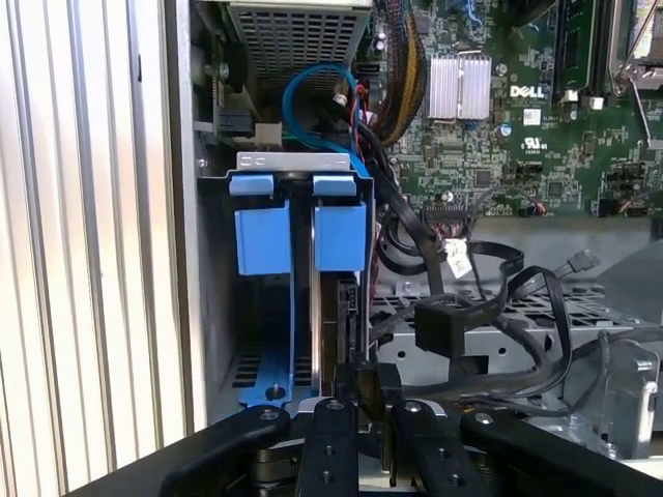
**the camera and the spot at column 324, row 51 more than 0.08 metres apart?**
Yes.

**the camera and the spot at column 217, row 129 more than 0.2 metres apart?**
No.

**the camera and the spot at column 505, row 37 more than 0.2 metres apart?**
Yes.

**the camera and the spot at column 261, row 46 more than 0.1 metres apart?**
Yes.

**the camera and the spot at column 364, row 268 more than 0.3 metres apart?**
No.

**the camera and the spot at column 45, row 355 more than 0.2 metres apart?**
Yes.

